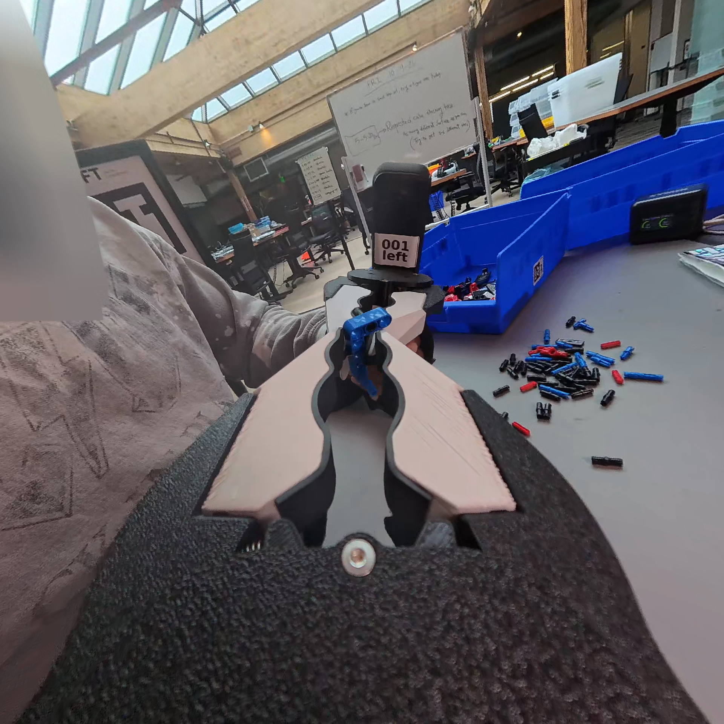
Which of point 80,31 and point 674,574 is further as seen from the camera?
point 80,31

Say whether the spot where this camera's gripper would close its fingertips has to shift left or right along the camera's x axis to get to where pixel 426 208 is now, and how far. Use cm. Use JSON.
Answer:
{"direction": "right", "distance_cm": 5.1}

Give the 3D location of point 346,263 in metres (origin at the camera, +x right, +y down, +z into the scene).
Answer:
(-0.249, -1.616, 4.960)

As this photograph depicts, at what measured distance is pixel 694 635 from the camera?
13.0 cm

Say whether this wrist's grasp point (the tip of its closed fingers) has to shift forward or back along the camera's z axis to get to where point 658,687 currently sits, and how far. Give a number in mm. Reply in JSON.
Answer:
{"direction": "back", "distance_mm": 111}

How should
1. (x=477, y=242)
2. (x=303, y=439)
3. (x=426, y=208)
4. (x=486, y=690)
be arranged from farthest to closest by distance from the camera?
(x=477, y=242) > (x=426, y=208) > (x=303, y=439) > (x=486, y=690)

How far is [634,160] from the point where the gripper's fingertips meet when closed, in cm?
79.5

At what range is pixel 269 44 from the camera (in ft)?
12.999

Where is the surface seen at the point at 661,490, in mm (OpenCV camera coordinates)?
(176, 75, 179)

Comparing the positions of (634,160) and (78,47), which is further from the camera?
(78,47)

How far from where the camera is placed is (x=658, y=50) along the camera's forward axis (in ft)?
14.403

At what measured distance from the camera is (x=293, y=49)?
4.016 metres

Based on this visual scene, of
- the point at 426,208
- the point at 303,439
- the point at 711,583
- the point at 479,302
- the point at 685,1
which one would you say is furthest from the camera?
the point at 685,1

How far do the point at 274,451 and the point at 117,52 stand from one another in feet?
23.189

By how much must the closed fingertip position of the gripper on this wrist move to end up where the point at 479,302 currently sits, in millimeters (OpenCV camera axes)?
(138, -56, 205)

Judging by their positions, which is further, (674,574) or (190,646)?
(674,574)

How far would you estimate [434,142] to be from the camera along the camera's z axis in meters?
2.109

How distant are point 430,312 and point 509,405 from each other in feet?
0.445

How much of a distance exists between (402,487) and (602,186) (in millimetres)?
609

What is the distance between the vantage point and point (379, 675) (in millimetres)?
40

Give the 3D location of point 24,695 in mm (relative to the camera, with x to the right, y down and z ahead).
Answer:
(-194, 191, 174)

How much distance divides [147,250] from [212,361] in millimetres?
136

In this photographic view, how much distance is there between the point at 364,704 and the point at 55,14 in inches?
264.02

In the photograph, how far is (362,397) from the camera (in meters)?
0.369

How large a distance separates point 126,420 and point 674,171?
0.749 m

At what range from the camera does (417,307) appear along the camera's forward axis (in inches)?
7.85

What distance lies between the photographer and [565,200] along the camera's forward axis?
450 mm
